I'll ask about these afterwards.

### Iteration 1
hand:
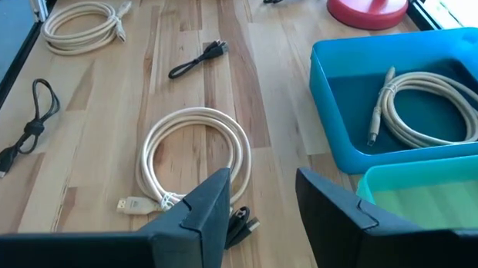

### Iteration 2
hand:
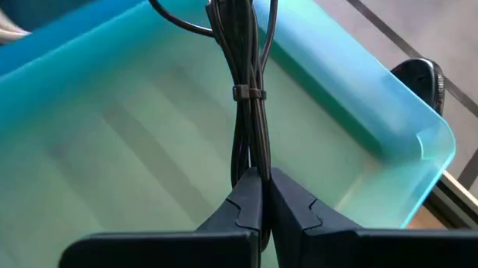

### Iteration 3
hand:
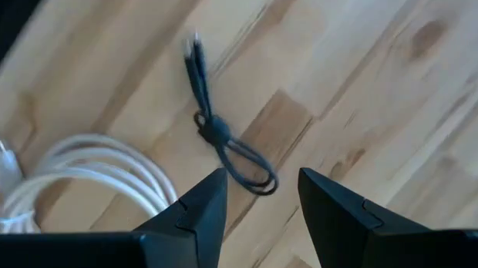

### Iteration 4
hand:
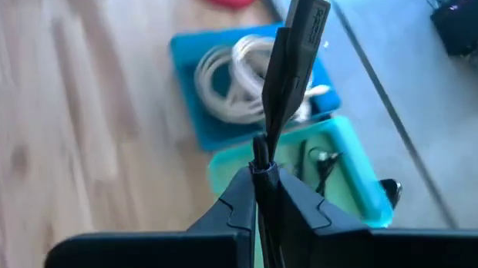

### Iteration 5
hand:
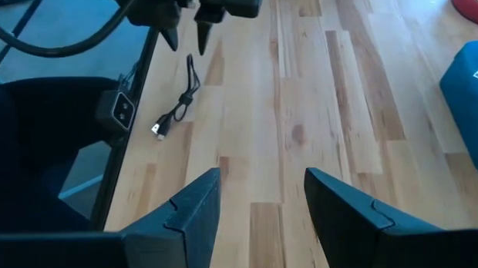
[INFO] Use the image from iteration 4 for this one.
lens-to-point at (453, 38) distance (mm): 2113
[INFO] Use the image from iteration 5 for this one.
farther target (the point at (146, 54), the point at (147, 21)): point at (146, 54)
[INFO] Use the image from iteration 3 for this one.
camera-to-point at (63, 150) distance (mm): 206
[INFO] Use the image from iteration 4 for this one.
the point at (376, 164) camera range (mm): 1599
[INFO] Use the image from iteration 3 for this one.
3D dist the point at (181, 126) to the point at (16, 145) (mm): 143
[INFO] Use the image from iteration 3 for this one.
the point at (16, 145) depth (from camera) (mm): 212
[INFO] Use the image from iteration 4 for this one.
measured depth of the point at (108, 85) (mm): 397
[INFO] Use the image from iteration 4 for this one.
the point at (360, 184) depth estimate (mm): 431
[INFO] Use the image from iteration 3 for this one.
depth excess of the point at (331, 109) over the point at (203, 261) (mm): 136
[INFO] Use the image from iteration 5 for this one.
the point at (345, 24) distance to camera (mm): 471
